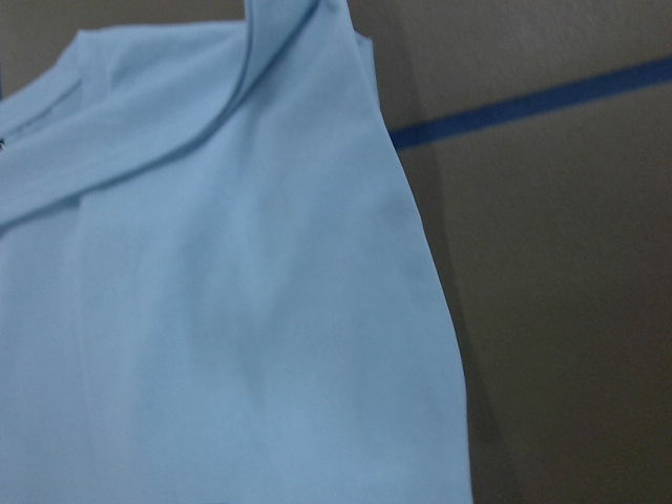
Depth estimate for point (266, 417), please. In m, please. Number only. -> 0.227
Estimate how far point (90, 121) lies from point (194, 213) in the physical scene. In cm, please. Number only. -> 8.8
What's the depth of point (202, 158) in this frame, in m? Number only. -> 0.244
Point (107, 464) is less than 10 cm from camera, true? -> no
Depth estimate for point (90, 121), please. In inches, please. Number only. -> 10.5
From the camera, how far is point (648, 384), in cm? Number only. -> 18.3
